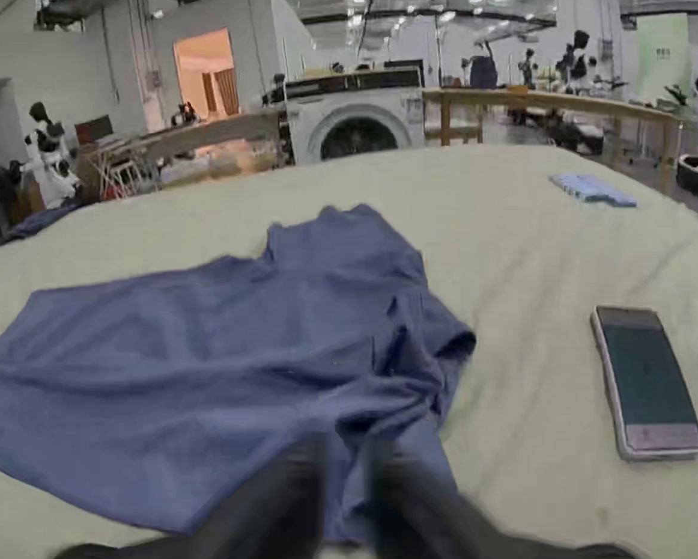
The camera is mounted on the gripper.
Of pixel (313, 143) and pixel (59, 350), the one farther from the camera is pixel (313, 143).
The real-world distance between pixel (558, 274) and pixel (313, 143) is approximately 131.0 cm.
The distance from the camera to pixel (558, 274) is 34.4 cm.
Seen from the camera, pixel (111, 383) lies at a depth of 26.5 cm.
